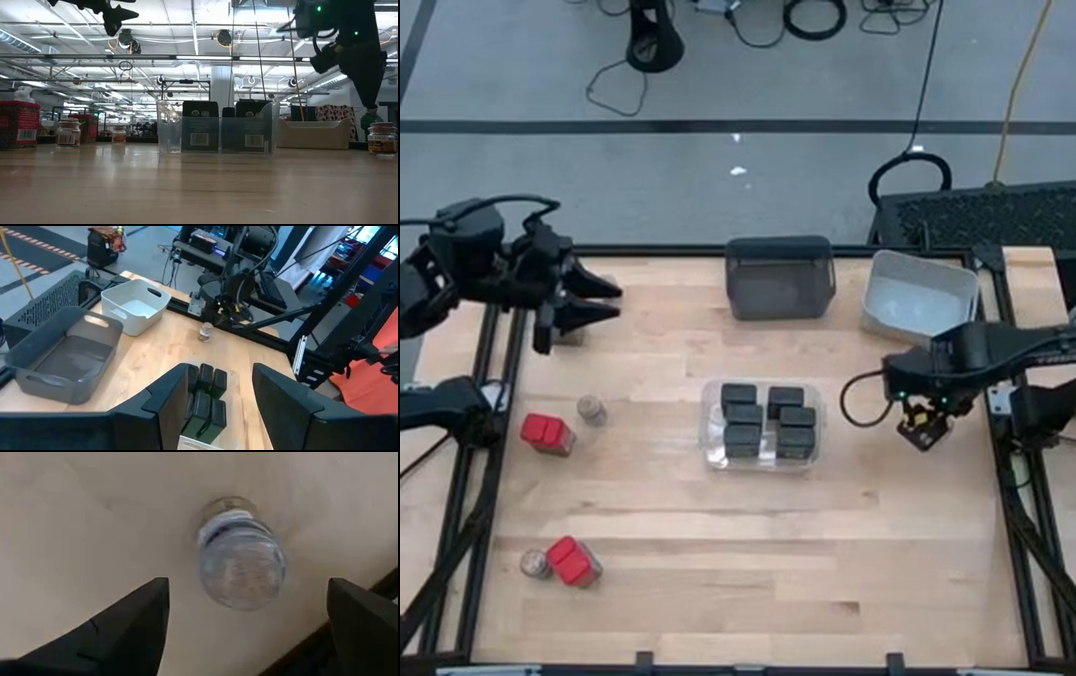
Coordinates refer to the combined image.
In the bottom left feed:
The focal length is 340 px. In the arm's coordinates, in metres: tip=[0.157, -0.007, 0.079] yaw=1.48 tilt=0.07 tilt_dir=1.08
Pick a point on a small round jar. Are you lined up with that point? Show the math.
Small round jar: at (240, 555)
Going straight down, the gripper lands at: (233, 533)
Gap right in the picture ≈ 0.002 m
Gap up in the picture ≈ -0.007 m
Picture right, in the arm's axes = (cos(yaw), sin(yaw)) = (cos(1.48), sin(1.48)) = (0.091, 0.996)
Picture up, in the arm's axes = (-sin(yaw), cos(yaw)) = (-0.996, 0.091)
Move = gap right × picture right + gap up × picture up = 0.002 × (0.091, 0.996) + (-0.007) × (-0.996, 0.091) = (0.007, 0.001) m
Target = tip + move = (0.157, -0.007) + (0.007, 0.001) = (0.164, -0.006) m
Distance to move = √(0.007² + 0.001²) = 0.007 m
Lined up (within 0.02 m)? 0.007 < 0.02, so yes
